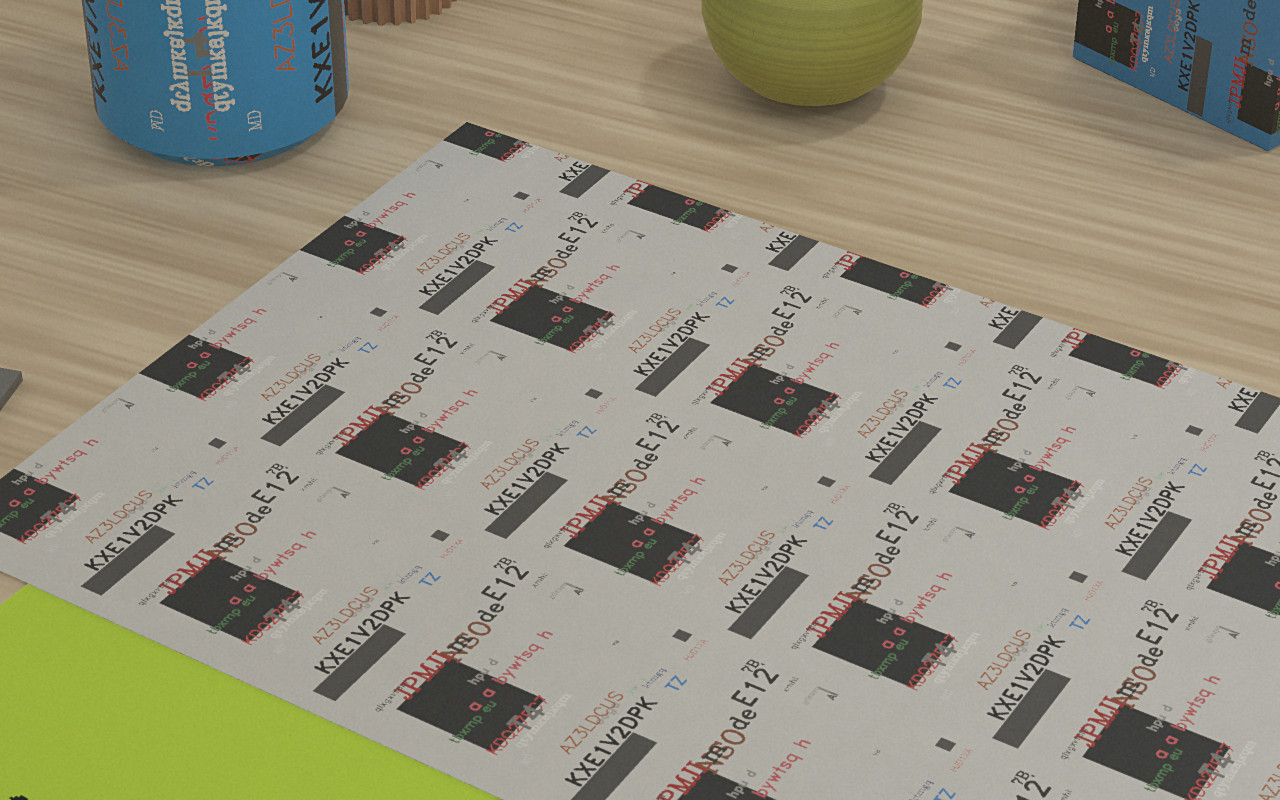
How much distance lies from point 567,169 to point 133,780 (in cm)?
24.5

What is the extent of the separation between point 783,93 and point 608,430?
0.143 m

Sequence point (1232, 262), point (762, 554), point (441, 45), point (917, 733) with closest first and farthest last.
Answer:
point (917, 733), point (762, 554), point (1232, 262), point (441, 45)

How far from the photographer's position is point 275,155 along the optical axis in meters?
0.782

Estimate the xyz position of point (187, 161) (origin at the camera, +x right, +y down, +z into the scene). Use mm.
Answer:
(-119, -63, 775)

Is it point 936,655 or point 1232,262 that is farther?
point 1232,262

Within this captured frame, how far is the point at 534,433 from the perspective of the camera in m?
0.684

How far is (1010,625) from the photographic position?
63.0 cm

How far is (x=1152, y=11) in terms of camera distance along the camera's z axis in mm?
796

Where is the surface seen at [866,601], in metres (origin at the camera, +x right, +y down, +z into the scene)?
(0.049, 0.044, 0.637)

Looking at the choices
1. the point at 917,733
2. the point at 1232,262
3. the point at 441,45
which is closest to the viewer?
the point at 917,733

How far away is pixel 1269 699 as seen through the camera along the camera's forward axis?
0.612 metres

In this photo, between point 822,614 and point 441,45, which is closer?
point 822,614

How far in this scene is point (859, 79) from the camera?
0.783 meters

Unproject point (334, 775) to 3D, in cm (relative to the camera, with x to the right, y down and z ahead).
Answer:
(-6.1, 7.5, 59.3)

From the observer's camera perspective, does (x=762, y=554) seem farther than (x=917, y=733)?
Yes

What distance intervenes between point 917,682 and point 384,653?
0.112 m

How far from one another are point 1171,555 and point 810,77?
19.0cm

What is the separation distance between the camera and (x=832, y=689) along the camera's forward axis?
61.4cm

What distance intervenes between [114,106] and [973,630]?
0.283 meters

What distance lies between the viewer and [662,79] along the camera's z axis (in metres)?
0.816

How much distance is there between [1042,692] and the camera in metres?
0.613

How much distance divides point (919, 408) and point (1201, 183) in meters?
0.129
